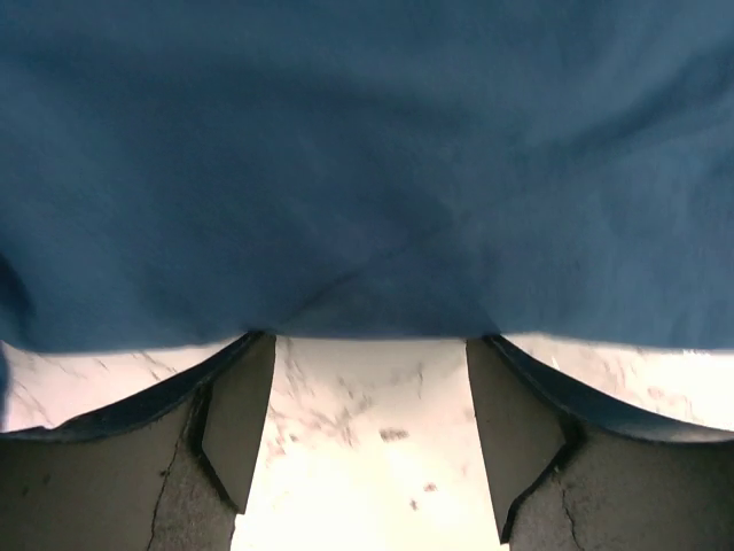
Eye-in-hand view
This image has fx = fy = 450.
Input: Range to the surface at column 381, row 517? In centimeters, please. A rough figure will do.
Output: Approximately 19cm
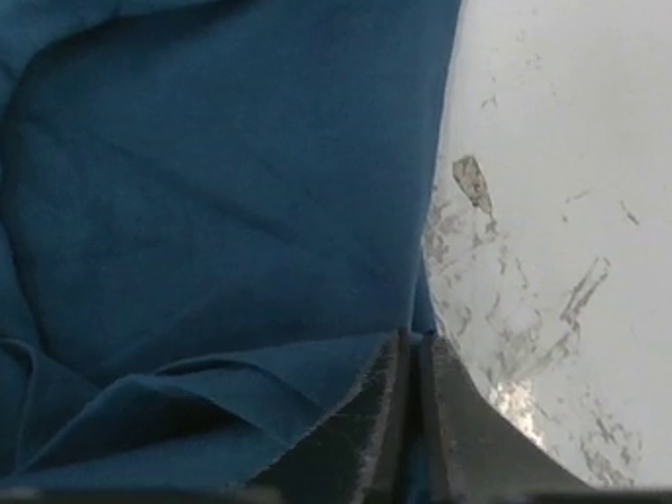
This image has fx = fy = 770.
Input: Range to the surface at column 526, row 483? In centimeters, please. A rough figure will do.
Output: Approximately 8cm
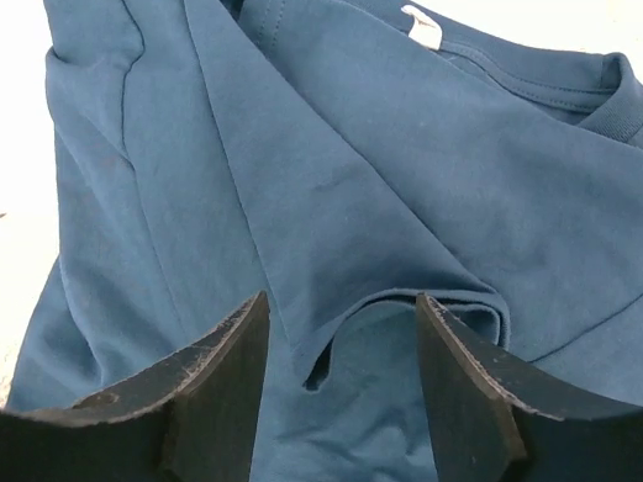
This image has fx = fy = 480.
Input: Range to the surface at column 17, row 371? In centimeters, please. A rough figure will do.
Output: Approximately 22cm
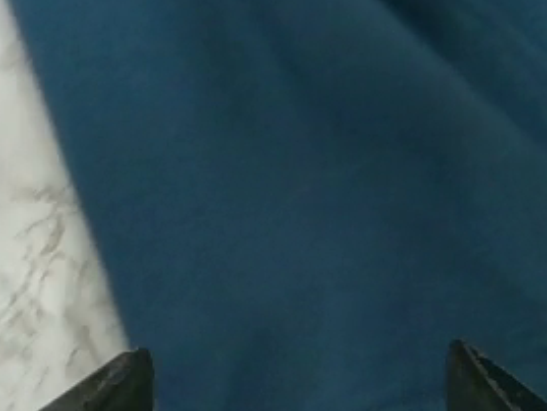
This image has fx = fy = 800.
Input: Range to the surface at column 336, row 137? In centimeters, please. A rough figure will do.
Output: Approximately 19cm
